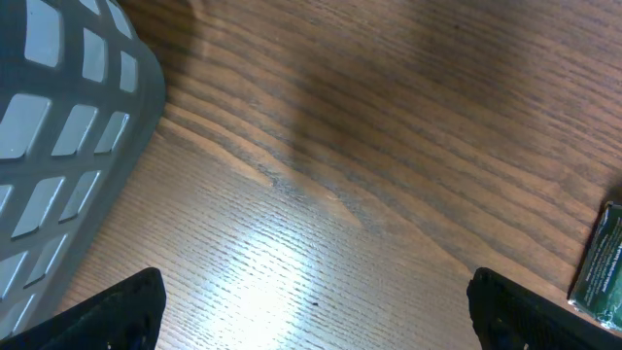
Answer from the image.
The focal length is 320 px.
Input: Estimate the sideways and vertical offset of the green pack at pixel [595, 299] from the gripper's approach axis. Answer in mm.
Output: You'd move 154 mm to the right and 64 mm down.
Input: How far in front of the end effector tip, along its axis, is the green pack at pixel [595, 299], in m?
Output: 0.053 m forward.
